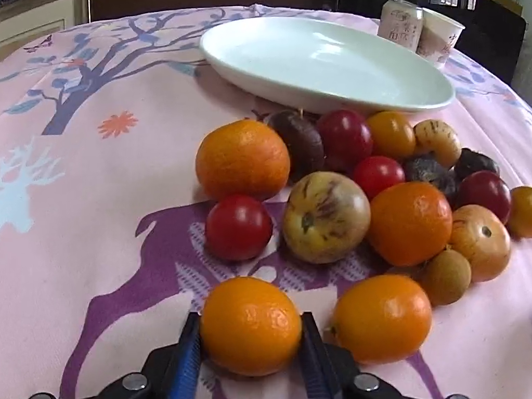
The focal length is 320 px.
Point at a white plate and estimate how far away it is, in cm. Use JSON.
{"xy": [315, 66], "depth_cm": 29.8}
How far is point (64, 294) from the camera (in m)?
0.133
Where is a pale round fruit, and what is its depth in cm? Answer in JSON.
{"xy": [445, 277], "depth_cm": 12.7}
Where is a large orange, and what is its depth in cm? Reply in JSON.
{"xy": [241, 157], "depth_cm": 14.1}
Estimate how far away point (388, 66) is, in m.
0.314
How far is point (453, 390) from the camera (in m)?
0.112
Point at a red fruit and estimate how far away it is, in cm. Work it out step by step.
Location: (237, 228)
Opposite edges: (205, 227), (272, 227)
Size in the image = 272 - 205 = 67 px
True size ≈ 2.9 cm
Distance = focal length * true size / size in the image = 320 * 2.9 / 67 = 13.9 cm
